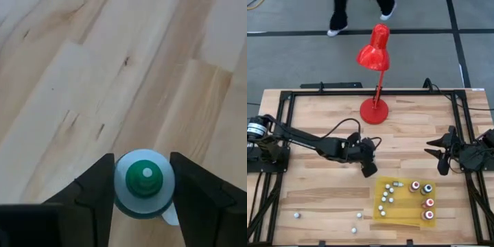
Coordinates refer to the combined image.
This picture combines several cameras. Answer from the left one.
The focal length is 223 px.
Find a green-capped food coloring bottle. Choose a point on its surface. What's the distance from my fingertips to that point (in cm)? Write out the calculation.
Where the fingertips would meet: at (144, 164), depth ≈ 11.0 cm
Green-capped food coloring bottle: at (143, 183), depth ≈ 9.1 cm
Ahead = object depth - fingertip depth = 9.1 - 11.0 = -1.9 cm
Right of the fingertips ≈ -0.2 cm
Down from the fingertips ≈ 0.4 cm
Straight-line distance = √(ahead² + right² + down²) = √((-1.9)² + (-0.2)² + 0.4²) = 2.0 cm
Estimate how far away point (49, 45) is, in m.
0.239
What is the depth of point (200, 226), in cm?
7.3
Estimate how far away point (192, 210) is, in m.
0.079
